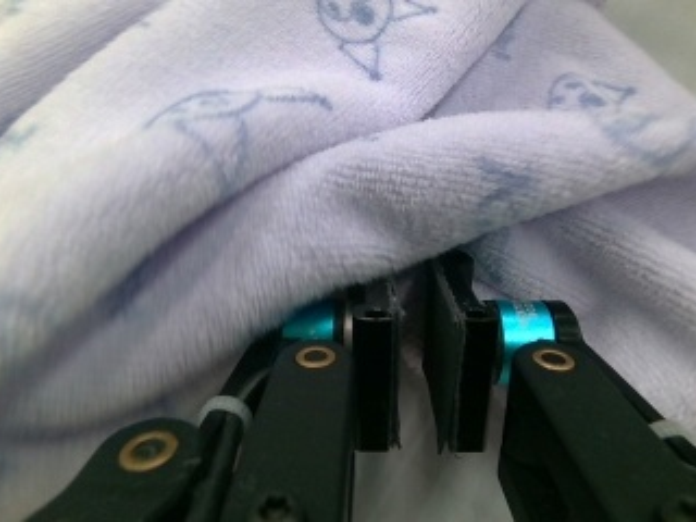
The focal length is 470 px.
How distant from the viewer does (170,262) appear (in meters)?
0.08

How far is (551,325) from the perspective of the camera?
0.258 ft

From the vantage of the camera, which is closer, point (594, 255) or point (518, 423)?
point (518, 423)

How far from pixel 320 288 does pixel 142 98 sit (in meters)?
0.05

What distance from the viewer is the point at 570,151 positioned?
8.3cm

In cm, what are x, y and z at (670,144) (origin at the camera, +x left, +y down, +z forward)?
(-5.9, -2.1, 8.4)

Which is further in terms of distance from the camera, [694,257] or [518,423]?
[694,257]

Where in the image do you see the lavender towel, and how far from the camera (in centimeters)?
(225,196), 8.3 centimeters

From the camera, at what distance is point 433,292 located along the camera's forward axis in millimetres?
91

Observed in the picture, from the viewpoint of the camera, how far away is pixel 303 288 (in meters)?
0.08

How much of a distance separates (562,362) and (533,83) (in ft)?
0.26

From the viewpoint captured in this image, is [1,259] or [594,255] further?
[594,255]

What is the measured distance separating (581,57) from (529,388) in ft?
0.31

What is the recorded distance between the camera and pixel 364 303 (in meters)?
0.08

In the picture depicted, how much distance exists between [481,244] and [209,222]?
5.5 cm

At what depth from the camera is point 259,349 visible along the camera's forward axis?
0.258 feet

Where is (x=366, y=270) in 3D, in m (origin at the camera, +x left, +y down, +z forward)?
(-0.003, 0.002, 0.085)

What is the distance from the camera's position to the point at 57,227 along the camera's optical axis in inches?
2.98
